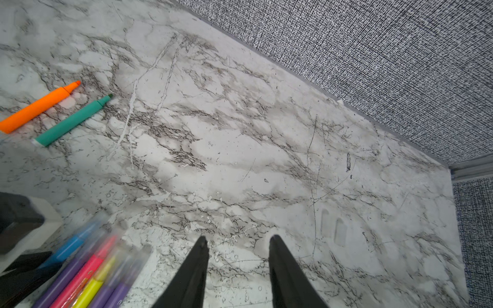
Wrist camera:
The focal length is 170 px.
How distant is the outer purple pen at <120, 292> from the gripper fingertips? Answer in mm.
219 millimeters
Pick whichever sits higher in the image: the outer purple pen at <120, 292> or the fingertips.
the fingertips
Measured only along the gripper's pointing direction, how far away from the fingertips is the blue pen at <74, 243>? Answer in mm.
83 millimeters
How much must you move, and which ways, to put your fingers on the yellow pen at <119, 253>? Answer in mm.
left: 161 millimeters, down: 128 millimeters and forward: 82 millimeters
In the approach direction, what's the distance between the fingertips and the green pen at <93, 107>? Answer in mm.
219 millimeters
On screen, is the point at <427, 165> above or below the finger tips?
above
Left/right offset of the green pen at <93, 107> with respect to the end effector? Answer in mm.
left: 245 millimeters
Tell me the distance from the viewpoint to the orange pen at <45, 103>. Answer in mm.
270 millimeters
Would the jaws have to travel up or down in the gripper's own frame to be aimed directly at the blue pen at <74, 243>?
down
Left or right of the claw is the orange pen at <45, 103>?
left
